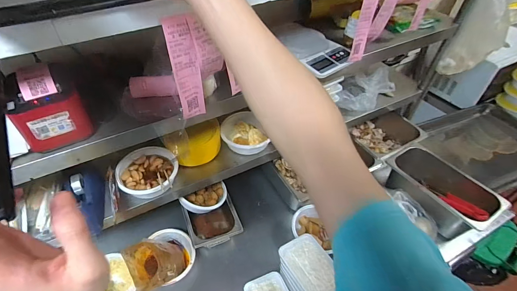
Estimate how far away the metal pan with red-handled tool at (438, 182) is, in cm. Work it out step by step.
Opposite edges: (388, 163), (488, 225)
Actual size across the view ~ 40.6 cm
Size in pixels = sqrt((488 - 388)**2 + (225 - 163)**2) = 118 px
Focal length ~ 280 px
Depth = focal length * actual size / size in pixels = 280 * 40.6 / 118 = 96.3 cm
